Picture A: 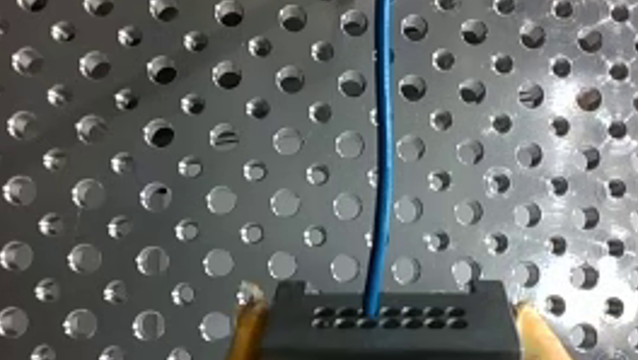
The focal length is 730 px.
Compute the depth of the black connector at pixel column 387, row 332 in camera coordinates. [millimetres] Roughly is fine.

117 mm.

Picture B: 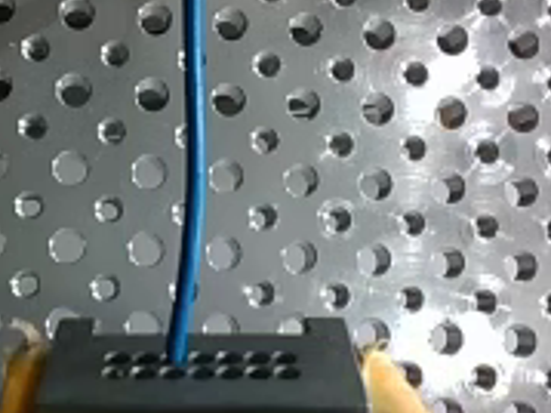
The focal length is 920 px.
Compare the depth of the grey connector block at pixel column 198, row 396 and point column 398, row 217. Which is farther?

Point column 398, row 217.

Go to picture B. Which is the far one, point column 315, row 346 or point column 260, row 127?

Point column 260, row 127.

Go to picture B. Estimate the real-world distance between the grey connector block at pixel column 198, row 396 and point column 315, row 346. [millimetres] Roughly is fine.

19 mm.

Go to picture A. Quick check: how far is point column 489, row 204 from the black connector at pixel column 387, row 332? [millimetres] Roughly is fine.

130 mm.

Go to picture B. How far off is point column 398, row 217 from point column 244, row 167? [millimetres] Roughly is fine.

43 mm.

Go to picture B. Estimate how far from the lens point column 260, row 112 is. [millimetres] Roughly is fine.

245 mm.

